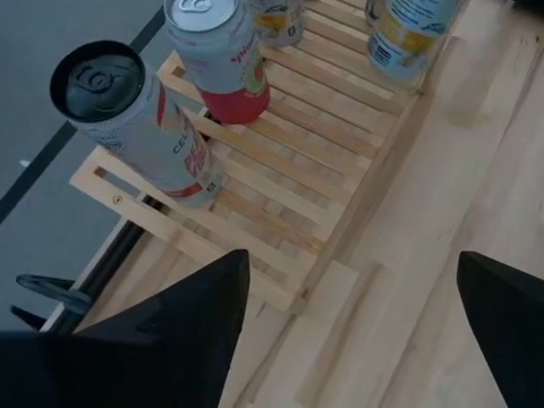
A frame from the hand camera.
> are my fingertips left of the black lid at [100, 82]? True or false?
False.
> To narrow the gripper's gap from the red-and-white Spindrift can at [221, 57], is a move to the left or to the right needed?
Left.
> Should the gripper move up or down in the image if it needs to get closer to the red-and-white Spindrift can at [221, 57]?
Up.
